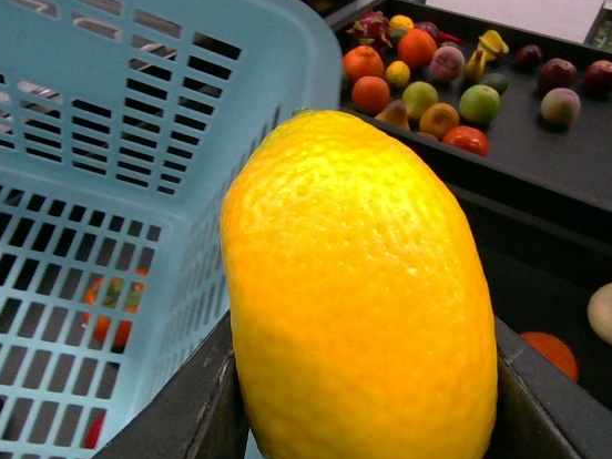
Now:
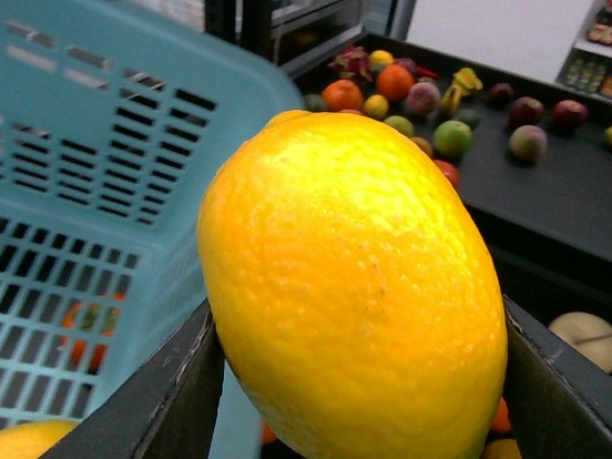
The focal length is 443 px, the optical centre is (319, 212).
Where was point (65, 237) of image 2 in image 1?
[84, 209]
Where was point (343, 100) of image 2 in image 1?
[363, 67]
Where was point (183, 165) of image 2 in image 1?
[205, 125]
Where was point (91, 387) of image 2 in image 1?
[118, 366]
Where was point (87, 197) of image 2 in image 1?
[103, 165]
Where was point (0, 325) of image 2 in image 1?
[19, 302]
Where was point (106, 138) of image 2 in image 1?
[121, 95]
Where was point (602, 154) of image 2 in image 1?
out of view
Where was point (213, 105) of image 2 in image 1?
[237, 52]
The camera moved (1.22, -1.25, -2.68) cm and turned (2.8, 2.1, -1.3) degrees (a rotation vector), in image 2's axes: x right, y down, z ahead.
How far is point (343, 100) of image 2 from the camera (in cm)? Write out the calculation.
Same point in image 1: (363, 67)
Lens distortion: small
With the camera's turn undone = (363, 67) rotated by (-2.8, -2.1, 1.3) degrees = (349, 92)
Disparity in y = 92 - 100 = -8 px, too small to triangulate
Depth by eye ~ 99.7 cm
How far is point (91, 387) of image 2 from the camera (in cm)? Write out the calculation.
Same point in image 1: (118, 366)
Lens distortion: small
With the camera's turn undone = (118, 366) rotated by (-2.8, -2.1, 1.3) degrees = (90, 389)
Disparity in y = 389 - 387 = 2 px, too small to triangulate
Depth by eye ~ 31.5 cm
